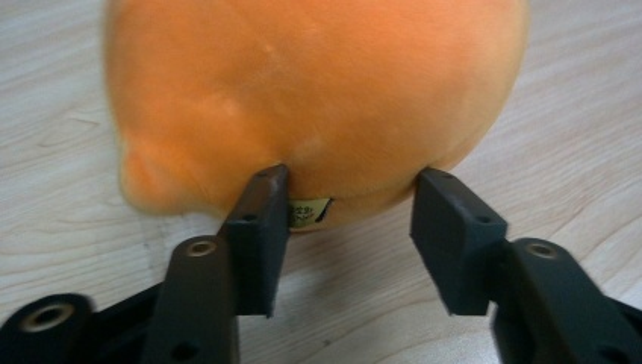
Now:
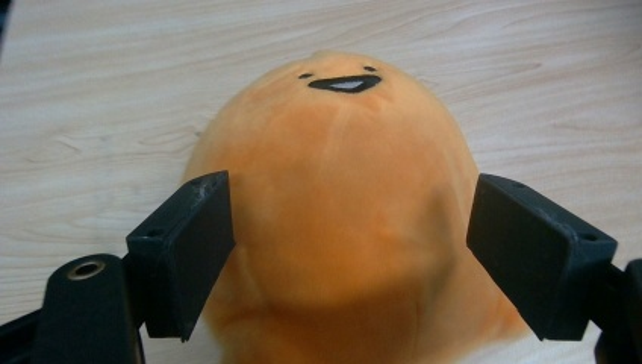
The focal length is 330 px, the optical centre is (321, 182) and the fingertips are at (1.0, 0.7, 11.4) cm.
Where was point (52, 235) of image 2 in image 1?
[89, 221]
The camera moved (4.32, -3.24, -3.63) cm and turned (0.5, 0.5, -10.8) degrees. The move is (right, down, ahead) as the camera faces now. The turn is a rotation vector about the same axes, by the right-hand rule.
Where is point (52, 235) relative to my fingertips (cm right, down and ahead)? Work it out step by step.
Match in image 1: (89, 221)
Lens distortion: small
With the camera's turn undone = (89, 221) rotated by (-0.5, -0.5, 10.8) degrees = (81, 179)
Disparity in y = 179 − 235 = -56 px
Pixels from centre = 179 − 182 = -3 px
Depth = (focal length × move down − pixels from centre × move ahead) ÷ disparity = (330 × (-3.24) − (-3) × (-3.63)) ÷ (-56) = (-1069.2 − 10.89) ÷ (-56) = -1080.09 ÷ (-56) = 19.3 cm
Right of the camera ≈ -15.9 cm
Down from the camera ≈ 3.2 cm
Offset = (right, down, depth) − fingertips = (-15.9, 3.2, 19.3) − (1.0, 0.7, 11.4) = (-16.9, 2.5, 7.9) cm
If I closed now, would that point be between the fingertips? no
